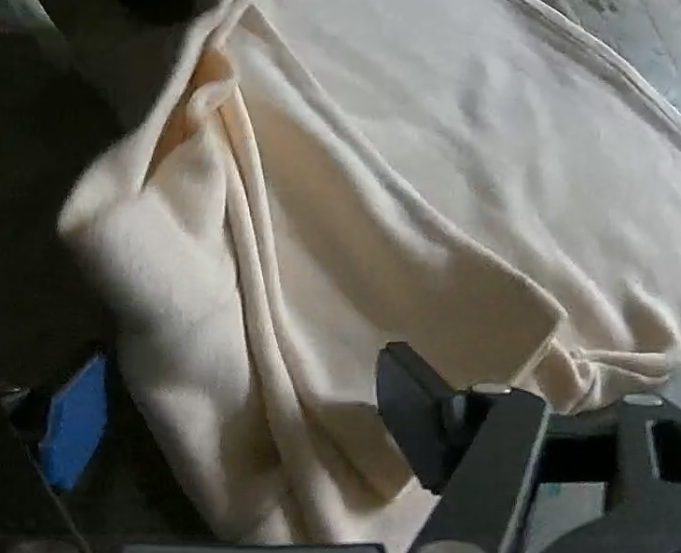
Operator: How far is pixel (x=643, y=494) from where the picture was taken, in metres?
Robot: Estimated at 0.07 m.
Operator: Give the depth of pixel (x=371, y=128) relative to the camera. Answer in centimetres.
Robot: Roughly 27 cm from the viewpoint.
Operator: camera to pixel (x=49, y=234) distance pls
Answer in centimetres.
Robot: About 21 cm from the camera.
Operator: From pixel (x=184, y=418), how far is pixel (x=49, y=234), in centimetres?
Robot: Approximately 9 cm.
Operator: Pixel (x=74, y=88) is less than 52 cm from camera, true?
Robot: Yes
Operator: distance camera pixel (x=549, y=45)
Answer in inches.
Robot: Maybe 14 in.
